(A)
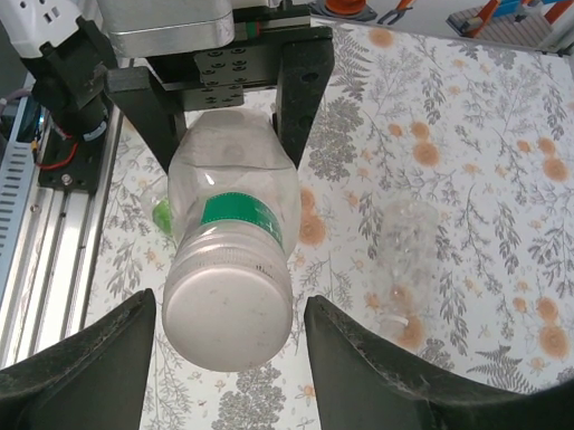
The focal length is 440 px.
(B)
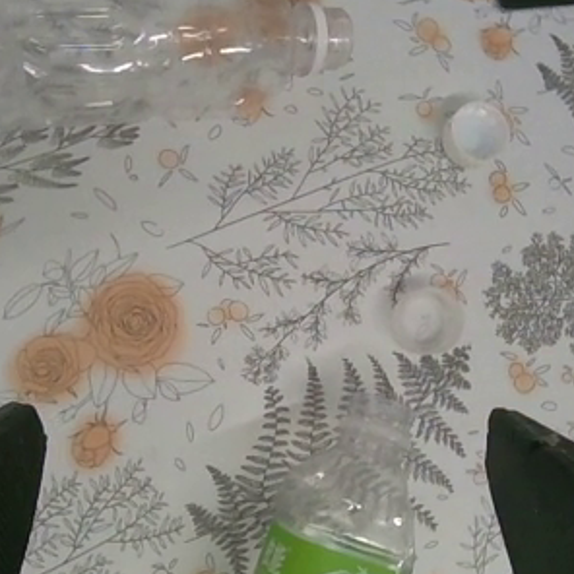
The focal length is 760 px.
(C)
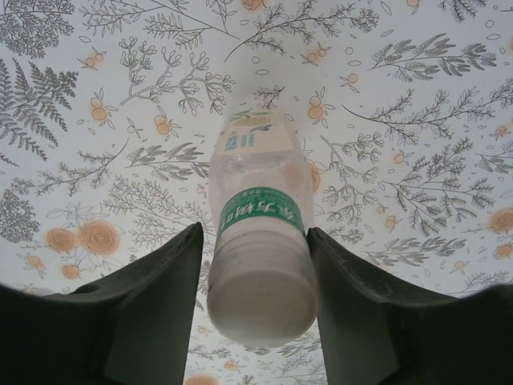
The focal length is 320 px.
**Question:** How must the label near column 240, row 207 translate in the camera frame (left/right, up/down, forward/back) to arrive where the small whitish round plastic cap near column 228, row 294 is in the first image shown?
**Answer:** 0.4cm to the left / 2.8cm down / 3.4cm back

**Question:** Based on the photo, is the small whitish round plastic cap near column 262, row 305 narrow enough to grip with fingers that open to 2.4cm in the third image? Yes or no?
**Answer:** no

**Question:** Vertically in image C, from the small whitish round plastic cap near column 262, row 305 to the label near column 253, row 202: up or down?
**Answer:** up

